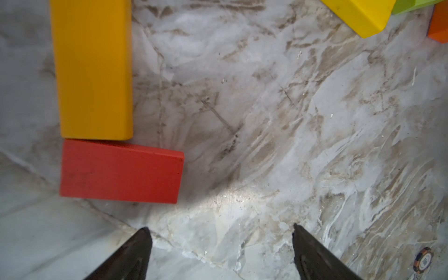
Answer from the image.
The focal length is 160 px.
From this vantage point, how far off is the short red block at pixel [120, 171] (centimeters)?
The short red block at pixel [120, 171] sits about 9.0 centimeters away.
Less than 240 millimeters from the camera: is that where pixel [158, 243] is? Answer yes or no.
yes
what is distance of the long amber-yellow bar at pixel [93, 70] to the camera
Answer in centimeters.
That's 8.0 centimeters.
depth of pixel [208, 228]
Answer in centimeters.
The camera is 12.9 centimeters from pixel [208, 228].
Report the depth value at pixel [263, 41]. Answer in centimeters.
Depth: 11.6 centimeters.
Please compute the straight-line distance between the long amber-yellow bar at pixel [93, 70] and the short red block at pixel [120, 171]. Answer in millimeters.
My estimate is 51 millimeters.
